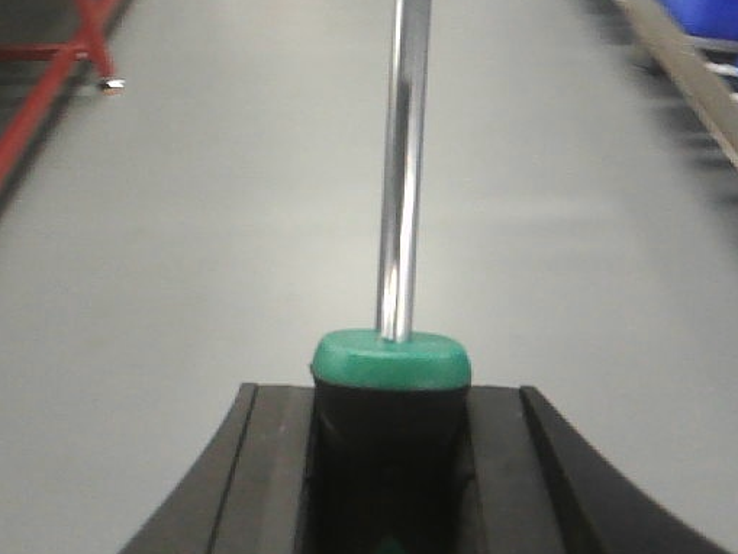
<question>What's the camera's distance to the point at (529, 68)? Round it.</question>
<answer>Approximately 95 in</answer>
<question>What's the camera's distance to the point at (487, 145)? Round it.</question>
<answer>Approximately 82 in</answer>
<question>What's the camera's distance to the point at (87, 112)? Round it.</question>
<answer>Approximately 90 in</answer>
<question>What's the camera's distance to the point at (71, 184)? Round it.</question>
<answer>Approximately 79 in</answer>
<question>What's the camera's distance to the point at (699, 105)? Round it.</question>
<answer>Approximately 65 in</answer>
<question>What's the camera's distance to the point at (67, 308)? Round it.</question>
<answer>Approximately 66 in</answer>
